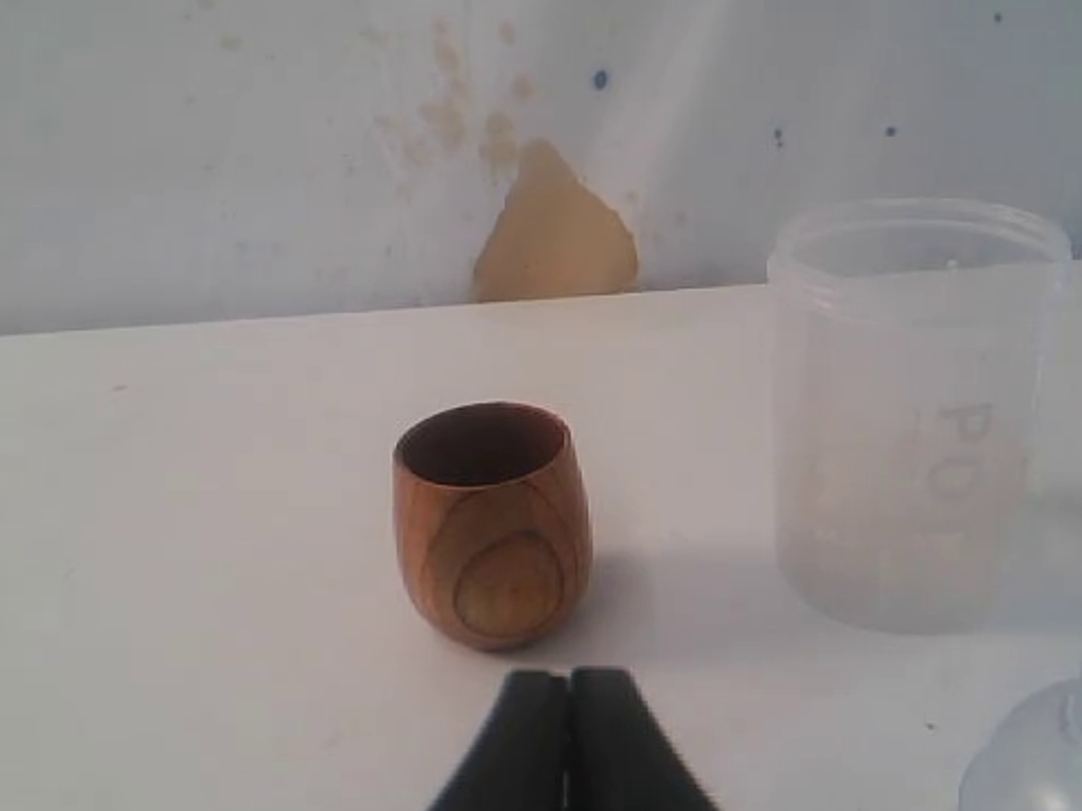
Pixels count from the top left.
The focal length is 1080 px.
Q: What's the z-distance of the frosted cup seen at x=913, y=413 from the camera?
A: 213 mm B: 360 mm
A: B
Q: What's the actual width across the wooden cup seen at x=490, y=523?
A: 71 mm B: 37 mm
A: A
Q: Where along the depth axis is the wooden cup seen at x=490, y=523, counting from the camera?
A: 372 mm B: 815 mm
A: A
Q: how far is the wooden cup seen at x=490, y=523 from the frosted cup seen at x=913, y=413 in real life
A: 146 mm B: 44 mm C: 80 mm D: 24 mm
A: A
